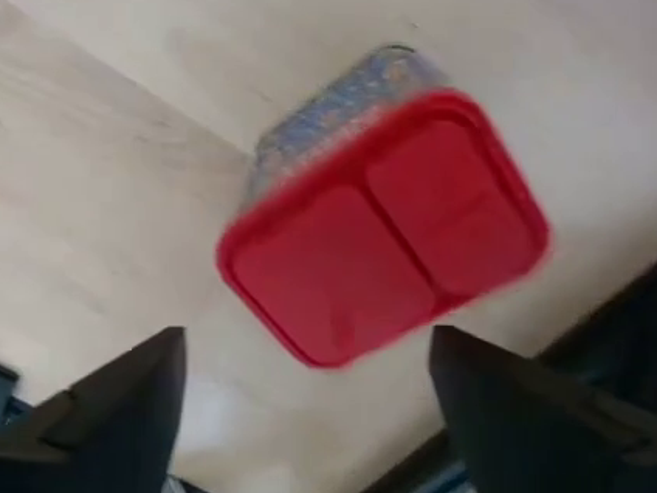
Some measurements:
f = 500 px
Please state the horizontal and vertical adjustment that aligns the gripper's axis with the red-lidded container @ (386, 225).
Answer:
1.7 cm to the right, then 2.5 cm up
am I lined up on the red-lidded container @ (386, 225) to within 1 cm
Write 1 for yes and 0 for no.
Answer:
0
